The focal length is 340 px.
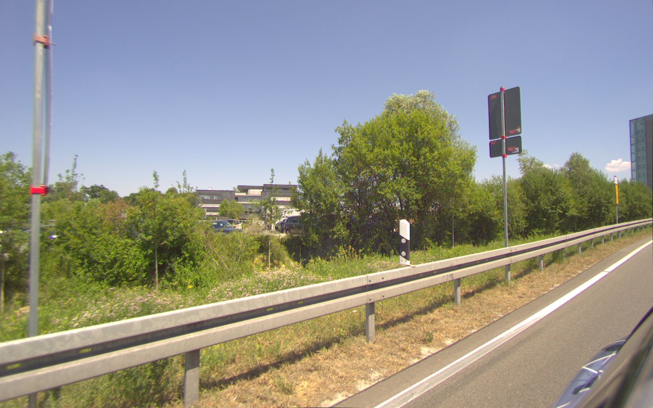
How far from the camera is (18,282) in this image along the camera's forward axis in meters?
10.6

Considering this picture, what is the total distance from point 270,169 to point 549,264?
11970 millimetres

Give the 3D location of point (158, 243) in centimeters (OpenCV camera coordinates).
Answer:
(-616, 158, 1273)

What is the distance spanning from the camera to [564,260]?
8747 millimetres

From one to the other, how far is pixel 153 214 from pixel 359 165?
1062 centimetres

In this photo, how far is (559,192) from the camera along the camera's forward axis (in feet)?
117

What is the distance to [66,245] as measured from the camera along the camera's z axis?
11.5m

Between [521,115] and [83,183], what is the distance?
27.9m

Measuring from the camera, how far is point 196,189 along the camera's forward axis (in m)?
30.0

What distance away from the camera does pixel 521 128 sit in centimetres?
643

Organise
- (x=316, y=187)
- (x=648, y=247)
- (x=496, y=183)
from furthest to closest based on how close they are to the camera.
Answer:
(x=496, y=183) → (x=316, y=187) → (x=648, y=247)

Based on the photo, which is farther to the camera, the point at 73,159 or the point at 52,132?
the point at 73,159

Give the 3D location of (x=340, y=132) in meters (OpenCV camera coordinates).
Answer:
(1.10, -3.75, 19.59)

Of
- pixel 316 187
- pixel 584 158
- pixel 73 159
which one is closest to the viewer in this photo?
pixel 316 187

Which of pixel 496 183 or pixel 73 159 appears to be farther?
pixel 496 183

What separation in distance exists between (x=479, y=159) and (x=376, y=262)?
33.0 ft

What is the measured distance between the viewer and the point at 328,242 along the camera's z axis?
21423 mm

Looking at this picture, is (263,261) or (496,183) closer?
(263,261)

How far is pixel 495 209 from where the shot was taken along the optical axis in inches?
1087

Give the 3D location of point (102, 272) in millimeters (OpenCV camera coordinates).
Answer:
(-7518, 2373, 11570)

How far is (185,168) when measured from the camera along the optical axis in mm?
29832

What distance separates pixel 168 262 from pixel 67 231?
3.56m

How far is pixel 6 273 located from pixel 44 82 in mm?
11892
